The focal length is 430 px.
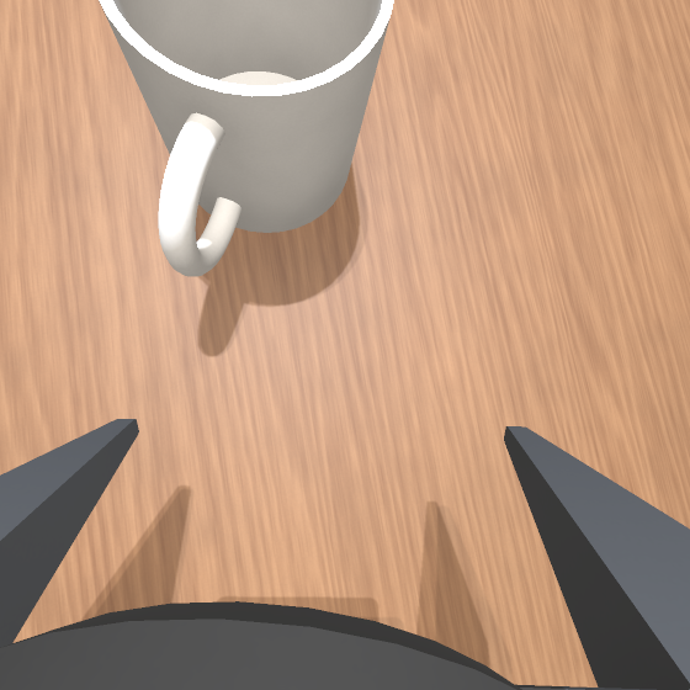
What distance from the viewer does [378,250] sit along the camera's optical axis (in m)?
0.192

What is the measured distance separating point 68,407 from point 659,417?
0.257 meters

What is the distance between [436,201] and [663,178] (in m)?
0.124

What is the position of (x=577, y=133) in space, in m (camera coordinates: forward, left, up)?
(0.216, -0.118, 0.107)

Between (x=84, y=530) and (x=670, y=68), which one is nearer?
(x=84, y=530)

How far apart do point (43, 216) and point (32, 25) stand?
0.290 ft

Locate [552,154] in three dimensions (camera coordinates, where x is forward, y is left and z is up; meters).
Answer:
(0.212, -0.103, 0.095)

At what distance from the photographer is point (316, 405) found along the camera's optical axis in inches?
7.03

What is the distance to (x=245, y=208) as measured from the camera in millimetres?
165

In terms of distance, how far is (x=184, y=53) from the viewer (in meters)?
0.164

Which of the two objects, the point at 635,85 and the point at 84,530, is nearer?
the point at 84,530

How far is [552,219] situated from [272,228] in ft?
0.441

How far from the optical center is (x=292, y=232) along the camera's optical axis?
0.617ft

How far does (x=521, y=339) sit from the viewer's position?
196 millimetres

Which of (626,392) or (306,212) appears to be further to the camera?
(626,392)

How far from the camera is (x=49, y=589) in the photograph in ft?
0.512

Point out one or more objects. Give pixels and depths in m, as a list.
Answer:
- mug [255,126]: 0.116 m

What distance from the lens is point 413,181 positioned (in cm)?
20.0
